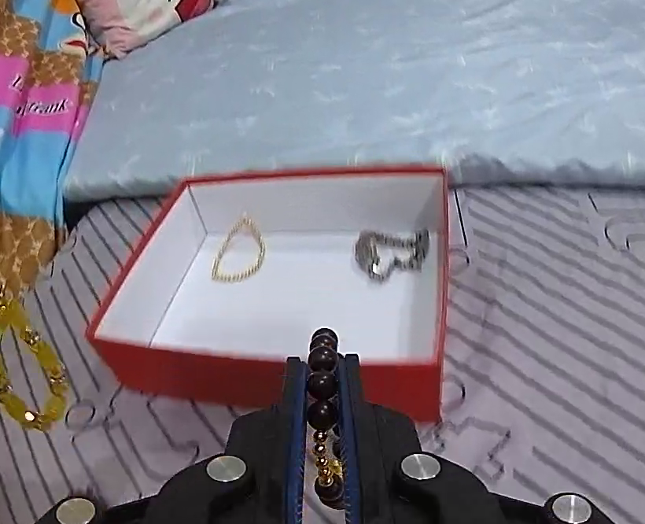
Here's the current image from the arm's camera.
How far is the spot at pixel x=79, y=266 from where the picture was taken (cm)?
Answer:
46.3 centimeters, roughly.
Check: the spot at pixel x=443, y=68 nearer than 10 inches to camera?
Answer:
No
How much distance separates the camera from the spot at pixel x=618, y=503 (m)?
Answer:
Around 0.214 meters.
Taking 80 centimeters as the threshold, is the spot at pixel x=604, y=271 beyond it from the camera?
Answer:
No
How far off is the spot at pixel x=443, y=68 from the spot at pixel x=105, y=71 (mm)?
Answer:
Straight line: 633 millimeters.
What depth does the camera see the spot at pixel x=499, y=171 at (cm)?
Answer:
Looks like 41.9 centimeters.
